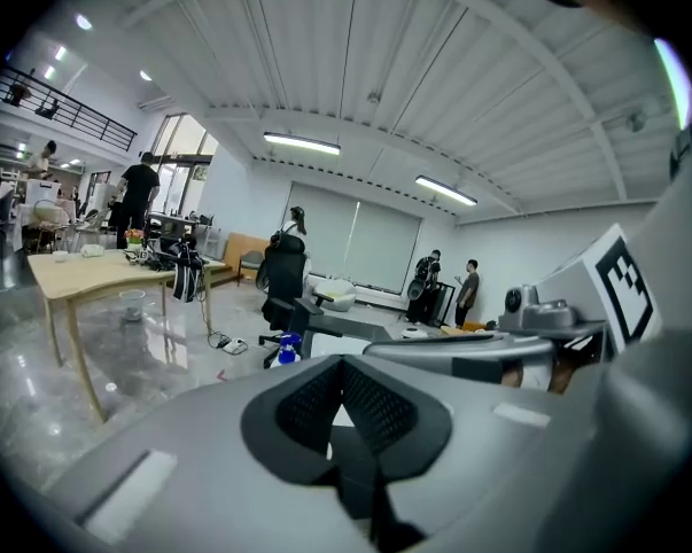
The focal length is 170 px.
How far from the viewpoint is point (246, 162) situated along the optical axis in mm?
3380

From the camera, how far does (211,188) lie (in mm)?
3518

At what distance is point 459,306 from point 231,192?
5769 millimetres

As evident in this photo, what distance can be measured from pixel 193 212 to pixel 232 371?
13.189 feet

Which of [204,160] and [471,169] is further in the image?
[204,160]

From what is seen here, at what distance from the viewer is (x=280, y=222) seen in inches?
154.30

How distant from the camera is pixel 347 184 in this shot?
390.9 cm

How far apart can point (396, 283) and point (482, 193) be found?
2871 millimetres

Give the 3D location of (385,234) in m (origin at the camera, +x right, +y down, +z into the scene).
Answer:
(0.988, -1.059, 4.254)

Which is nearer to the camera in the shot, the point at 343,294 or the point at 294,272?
the point at 294,272

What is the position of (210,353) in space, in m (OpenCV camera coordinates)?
(-1.198, 0.696, 1.233)

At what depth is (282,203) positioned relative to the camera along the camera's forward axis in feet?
12.739

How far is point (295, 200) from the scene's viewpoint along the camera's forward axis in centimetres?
399.9

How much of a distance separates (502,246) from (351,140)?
139.73 inches

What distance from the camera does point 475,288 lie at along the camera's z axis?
9.306ft

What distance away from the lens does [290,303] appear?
1.672 metres

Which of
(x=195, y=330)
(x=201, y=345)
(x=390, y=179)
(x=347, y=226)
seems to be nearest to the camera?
(x=201, y=345)

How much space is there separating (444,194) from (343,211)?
2381mm

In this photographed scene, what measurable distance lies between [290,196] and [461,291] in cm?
438.5

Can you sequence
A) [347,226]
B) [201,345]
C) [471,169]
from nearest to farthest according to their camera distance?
[201,345] → [471,169] → [347,226]

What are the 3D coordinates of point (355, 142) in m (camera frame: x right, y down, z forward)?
(0.158, -2.201, 2.423)

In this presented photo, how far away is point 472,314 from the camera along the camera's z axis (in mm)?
3284
